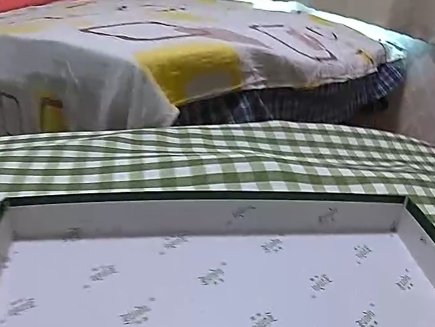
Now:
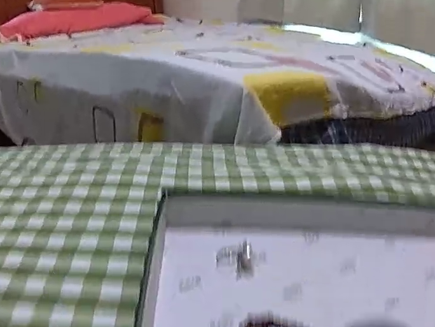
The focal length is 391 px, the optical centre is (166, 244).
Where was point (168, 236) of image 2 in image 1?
[12, 250]
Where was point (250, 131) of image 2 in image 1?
[144, 112]
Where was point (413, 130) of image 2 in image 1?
[346, 99]
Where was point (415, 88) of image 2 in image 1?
[349, 56]
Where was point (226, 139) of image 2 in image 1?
[118, 123]
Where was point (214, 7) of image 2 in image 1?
out of view
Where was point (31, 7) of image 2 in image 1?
out of view
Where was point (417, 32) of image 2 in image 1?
out of view
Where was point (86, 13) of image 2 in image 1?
out of view
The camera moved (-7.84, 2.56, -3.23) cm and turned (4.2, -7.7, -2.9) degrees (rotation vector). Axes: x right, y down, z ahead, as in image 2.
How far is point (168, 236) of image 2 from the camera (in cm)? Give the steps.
Match in image 1: (12, 250)
Lens distortion: too large to triangulate
Depth by eye: about 32.1 cm
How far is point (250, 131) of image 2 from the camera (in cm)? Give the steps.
Match in image 1: (144, 112)
Lens distortion: too large to triangulate
Depth by eye: about 56.8 cm
